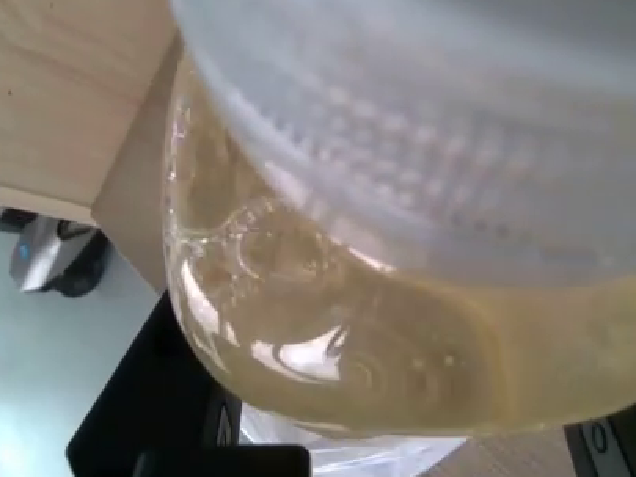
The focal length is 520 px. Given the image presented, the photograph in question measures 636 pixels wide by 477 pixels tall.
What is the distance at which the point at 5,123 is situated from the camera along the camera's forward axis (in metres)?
0.444

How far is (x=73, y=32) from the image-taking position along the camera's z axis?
439 millimetres

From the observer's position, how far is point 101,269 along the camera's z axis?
1.687 metres

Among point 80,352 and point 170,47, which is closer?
point 170,47

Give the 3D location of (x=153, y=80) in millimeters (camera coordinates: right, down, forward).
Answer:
(-158, -153, 498)

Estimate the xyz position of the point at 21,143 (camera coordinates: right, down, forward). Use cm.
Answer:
(-26.1, -8.4, 46.0)

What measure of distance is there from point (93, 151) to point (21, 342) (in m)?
1.682

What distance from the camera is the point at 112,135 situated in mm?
506

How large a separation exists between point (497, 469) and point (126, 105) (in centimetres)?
44.3

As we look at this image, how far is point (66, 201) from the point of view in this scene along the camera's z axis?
51.4 centimetres

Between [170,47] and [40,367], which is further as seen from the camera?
[40,367]

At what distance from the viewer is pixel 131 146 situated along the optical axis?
19.13 inches

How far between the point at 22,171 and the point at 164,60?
16.4 cm

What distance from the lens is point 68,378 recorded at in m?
1.677

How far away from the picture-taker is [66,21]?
431 mm

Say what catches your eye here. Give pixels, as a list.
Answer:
- bottle (453,336)

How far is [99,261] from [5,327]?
623 millimetres
